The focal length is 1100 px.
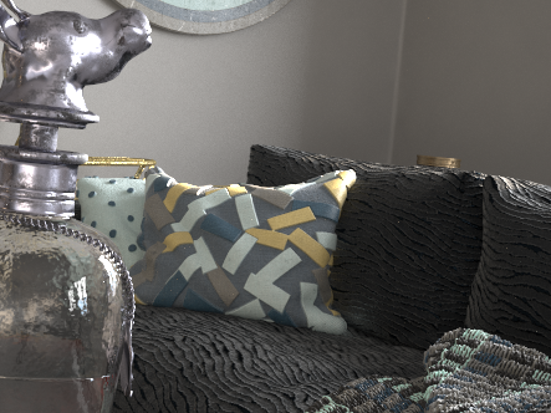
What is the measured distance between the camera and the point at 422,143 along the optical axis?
402 centimetres

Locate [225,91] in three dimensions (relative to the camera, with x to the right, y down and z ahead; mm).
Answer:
(-170, -394, 3755)

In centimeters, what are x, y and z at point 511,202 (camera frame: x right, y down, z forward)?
(45, -1, 216)

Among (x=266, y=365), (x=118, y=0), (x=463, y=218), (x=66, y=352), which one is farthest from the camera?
(x=118, y=0)

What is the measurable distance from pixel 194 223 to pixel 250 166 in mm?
480

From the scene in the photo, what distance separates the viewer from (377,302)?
7.85 ft

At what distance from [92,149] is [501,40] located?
1.41 meters

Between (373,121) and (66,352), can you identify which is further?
(373,121)

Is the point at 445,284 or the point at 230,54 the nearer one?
the point at 445,284

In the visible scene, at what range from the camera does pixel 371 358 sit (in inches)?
84.9

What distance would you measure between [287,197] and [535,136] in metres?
1.37

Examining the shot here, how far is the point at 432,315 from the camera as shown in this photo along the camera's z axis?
7.64 ft

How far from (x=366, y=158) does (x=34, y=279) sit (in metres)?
3.47

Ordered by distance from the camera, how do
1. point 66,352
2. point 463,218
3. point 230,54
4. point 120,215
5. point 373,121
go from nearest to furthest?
point 66,352
point 463,218
point 120,215
point 230,54
point 373,121

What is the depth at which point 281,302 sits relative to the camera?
239cm

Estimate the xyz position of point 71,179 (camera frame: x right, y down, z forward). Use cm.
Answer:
(-14, -2, 74)

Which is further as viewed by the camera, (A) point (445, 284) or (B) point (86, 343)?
(A) point (445, 284)

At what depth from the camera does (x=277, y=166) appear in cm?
284

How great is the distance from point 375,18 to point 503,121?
0.67m

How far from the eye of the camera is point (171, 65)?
3.63 meters

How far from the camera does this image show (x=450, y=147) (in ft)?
12.8

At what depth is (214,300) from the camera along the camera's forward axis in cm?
243

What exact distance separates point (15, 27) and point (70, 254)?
0.51 ft
